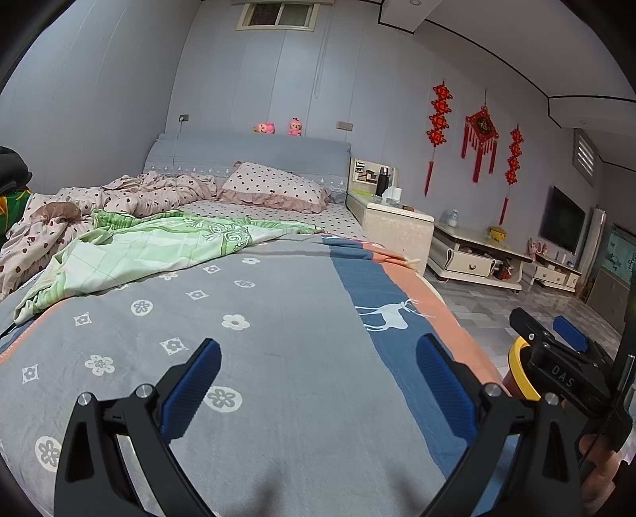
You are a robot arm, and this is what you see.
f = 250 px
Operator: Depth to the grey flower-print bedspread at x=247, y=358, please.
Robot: 31.9 cm
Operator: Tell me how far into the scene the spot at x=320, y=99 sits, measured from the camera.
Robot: 199.0 cm
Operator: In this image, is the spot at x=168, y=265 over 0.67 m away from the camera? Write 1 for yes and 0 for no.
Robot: 0
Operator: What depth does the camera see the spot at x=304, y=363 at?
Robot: 32.7 cm
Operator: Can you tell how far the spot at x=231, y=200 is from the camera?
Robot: 158.5 cm
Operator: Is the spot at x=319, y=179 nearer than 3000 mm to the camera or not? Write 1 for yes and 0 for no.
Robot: 1
